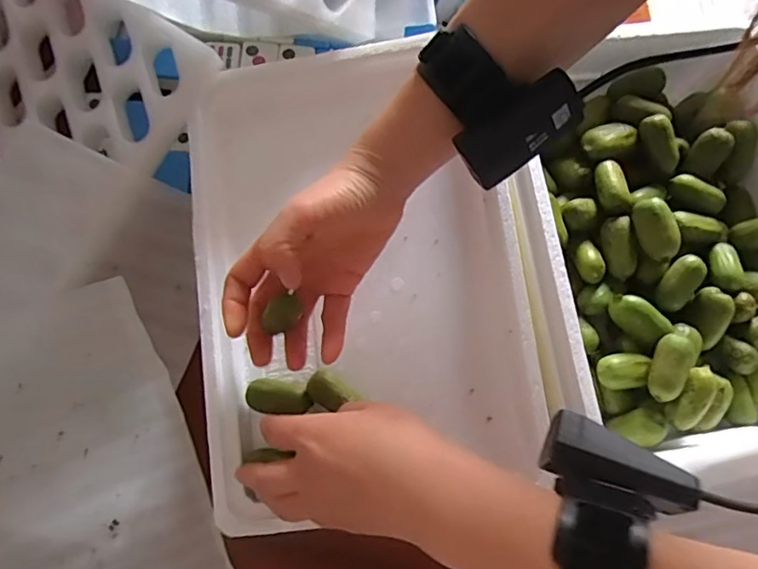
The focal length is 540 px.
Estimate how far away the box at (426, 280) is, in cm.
39.3
